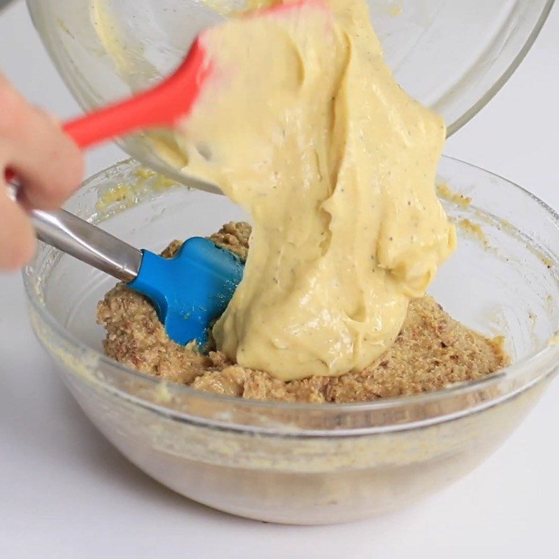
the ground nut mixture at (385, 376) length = 190 mm
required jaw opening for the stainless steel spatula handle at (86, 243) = 17 mm
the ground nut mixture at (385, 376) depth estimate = 683 mm
